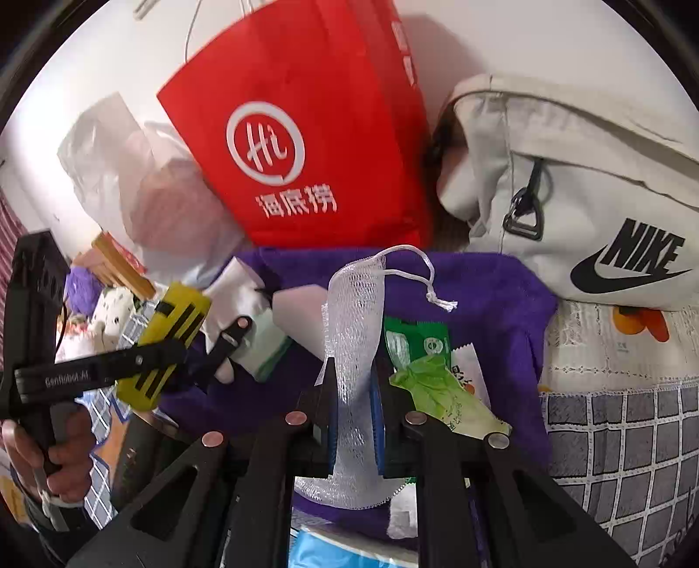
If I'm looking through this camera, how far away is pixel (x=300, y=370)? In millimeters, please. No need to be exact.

227 mm

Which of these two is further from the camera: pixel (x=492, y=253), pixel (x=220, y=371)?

pixel (x=220, y=371)

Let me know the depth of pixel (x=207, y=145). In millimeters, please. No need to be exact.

213 mm

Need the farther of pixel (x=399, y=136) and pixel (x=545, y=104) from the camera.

pixel (x=399, y=136)

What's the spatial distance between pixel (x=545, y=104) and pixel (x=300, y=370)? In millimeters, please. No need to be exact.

284 mm

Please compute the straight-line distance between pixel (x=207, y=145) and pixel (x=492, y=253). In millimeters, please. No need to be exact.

288 mm

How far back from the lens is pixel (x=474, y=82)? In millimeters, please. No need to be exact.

131 mm

